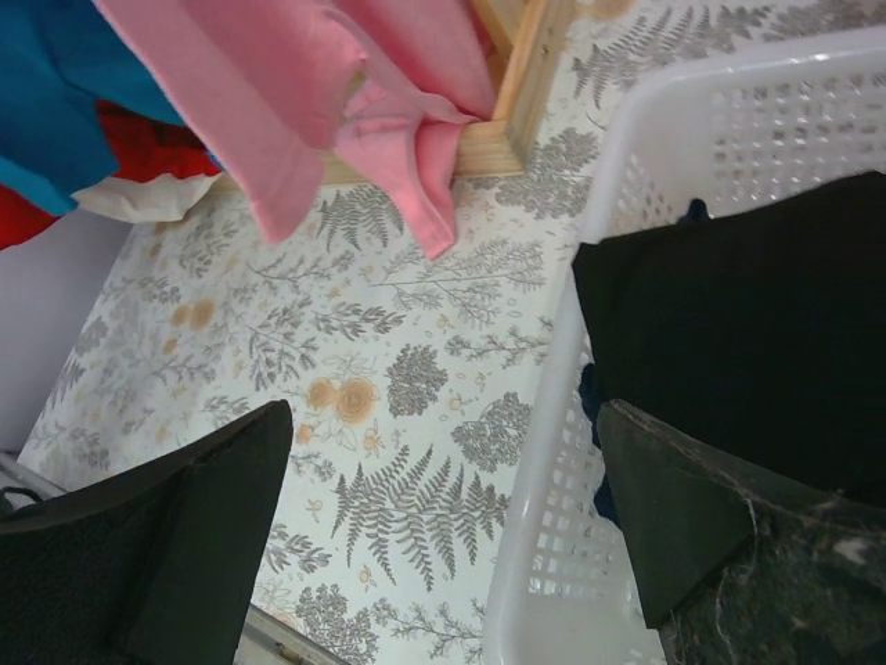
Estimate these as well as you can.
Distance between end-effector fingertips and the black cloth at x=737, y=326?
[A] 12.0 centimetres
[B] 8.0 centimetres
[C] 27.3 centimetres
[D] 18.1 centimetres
D
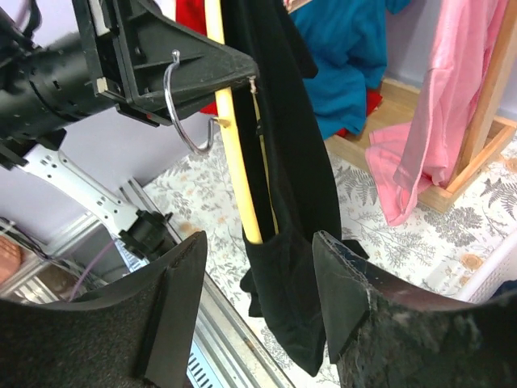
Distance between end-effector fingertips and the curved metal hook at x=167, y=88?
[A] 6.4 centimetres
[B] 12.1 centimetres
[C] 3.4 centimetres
B
